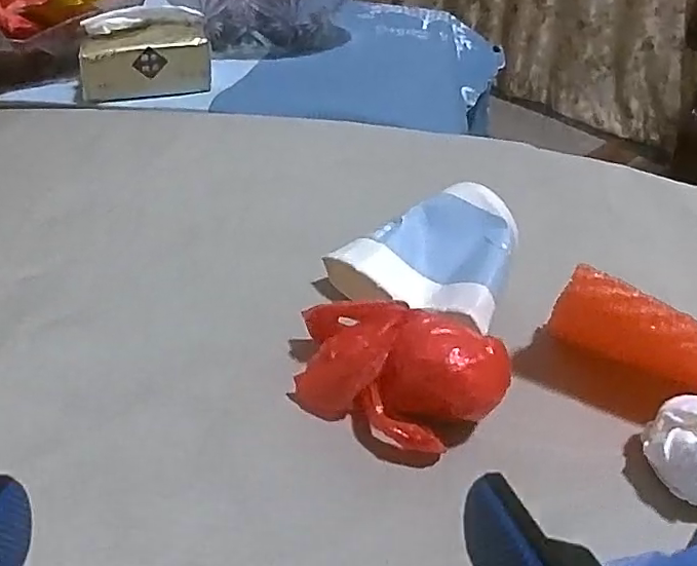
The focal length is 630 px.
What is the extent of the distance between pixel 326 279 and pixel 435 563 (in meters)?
0.163

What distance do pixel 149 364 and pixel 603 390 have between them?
20.3 cm

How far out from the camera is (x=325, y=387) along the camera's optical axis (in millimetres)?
241

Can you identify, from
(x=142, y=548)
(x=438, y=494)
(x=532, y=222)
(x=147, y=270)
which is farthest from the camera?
(x=532, y=222)

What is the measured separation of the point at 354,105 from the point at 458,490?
39.6 centimetres

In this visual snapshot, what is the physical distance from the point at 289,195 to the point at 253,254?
0.069m

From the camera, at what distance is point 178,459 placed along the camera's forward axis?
0.724ft

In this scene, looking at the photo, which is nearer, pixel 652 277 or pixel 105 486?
pixel 105 486

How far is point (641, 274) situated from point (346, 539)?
25.1 cm

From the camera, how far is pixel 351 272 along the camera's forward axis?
0.294m

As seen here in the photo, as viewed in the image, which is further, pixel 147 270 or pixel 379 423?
pixel 147 270

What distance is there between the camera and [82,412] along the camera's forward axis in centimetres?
23.4

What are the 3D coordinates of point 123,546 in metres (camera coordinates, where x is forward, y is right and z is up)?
(0.187, -0.073, -0.088)

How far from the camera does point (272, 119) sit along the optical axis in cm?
49.8

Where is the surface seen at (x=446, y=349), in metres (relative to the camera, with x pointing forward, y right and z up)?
(0.227, 0.036, -0.024)

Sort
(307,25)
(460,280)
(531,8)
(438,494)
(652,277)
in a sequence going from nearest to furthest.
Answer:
(438,494)
(460,280)
(652,277)
(307,25)
(531,8)

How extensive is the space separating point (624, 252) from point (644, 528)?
0.207 m

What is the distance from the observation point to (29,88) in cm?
54.7

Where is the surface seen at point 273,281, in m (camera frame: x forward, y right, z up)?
(0.317, -0.038, 0.001)

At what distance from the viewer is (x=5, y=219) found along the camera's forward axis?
0.355 metres

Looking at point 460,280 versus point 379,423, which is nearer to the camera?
point 379,423

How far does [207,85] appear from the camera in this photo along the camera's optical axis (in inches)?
21.47

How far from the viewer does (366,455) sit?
0.231 m
